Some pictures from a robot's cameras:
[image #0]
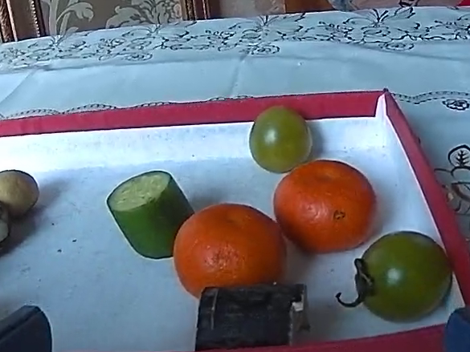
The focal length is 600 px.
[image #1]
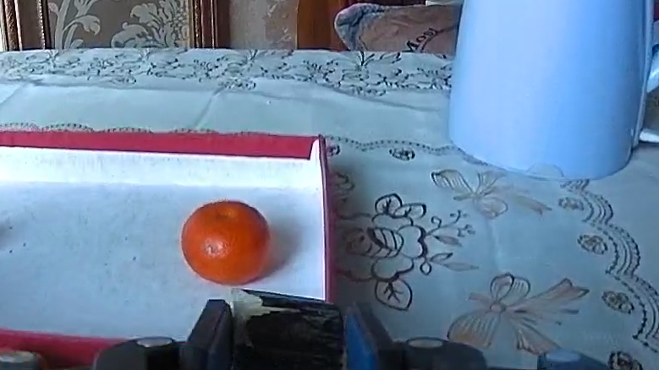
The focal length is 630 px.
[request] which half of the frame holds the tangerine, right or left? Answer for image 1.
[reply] left
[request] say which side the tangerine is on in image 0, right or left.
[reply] right
